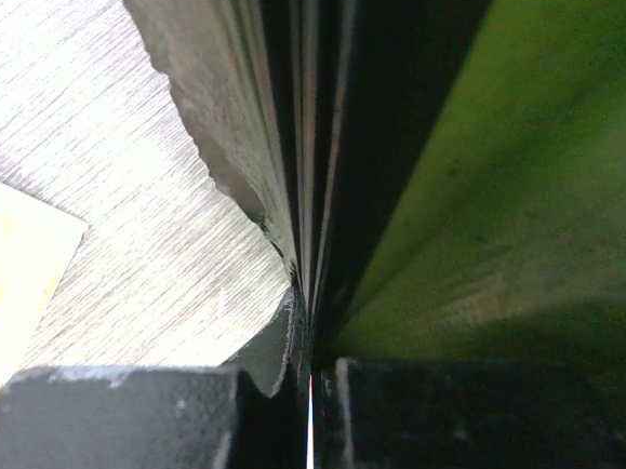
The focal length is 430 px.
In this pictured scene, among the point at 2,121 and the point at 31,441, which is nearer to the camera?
the point at 31,441

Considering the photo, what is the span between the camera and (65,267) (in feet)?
0.796

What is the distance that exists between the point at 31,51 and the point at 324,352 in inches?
10.44

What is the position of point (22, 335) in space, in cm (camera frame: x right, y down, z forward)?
(-16.3, 5.7, 23.5)

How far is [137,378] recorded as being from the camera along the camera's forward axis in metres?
0.034

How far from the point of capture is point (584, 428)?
3.1cm

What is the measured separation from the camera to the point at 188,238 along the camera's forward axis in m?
0.249

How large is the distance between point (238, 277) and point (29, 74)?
16.9 centimetres

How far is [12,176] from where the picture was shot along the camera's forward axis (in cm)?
24.3

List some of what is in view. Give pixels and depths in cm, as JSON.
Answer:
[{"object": "worktop", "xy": [100, 178], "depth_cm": 24.7}]

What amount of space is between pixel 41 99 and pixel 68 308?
0.399ft

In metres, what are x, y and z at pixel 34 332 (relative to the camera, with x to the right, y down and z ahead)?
(-0.159, 0.056, 0.239)

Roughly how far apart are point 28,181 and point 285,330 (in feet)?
0.717

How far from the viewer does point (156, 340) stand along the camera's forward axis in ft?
0.800

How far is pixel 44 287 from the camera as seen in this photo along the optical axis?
0.238 meters

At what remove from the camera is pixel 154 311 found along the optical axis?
245 millimetres

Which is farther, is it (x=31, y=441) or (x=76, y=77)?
(x=76, y=77)
